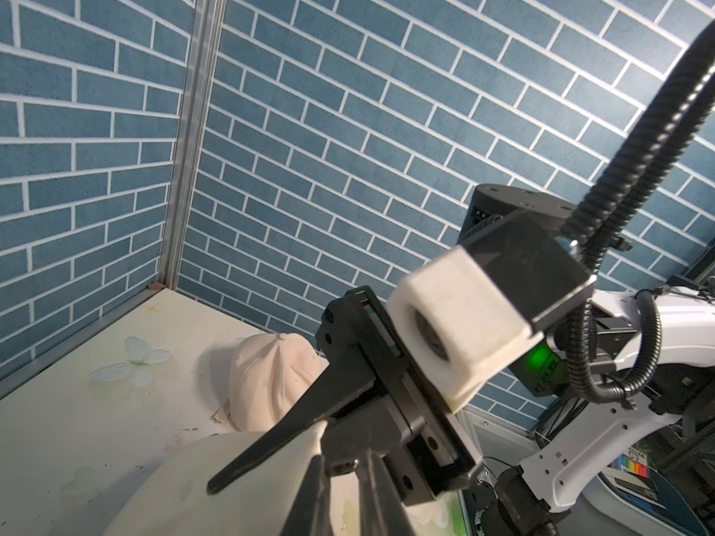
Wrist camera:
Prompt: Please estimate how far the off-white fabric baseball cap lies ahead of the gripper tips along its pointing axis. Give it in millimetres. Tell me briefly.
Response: 330 mm or so.

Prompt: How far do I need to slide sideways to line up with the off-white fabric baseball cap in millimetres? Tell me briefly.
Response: Probably 110 mm left.

